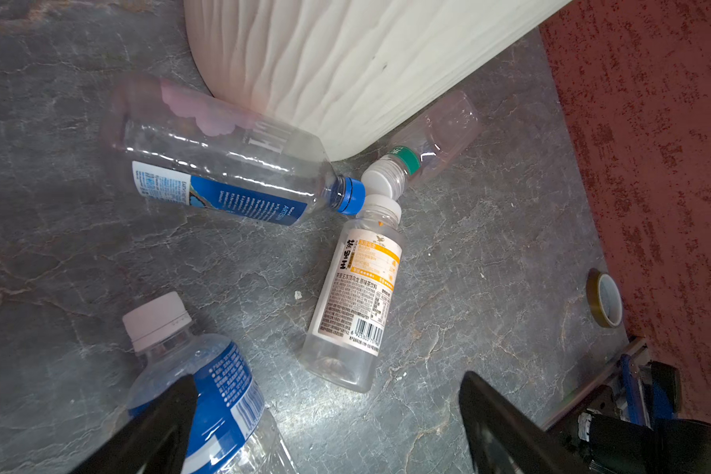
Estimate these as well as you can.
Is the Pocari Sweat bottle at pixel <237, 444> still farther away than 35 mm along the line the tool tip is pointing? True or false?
false

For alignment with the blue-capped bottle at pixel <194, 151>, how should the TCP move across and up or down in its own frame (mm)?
Go 77 mm left and 59 mm up.

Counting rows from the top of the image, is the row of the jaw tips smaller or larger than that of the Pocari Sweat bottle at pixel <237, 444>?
The row number is smaller for the jaw tips.

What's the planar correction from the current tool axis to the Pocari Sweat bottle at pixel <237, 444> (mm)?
You'd move 47 mm left and 68 mm down.

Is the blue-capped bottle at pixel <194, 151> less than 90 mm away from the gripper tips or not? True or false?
false

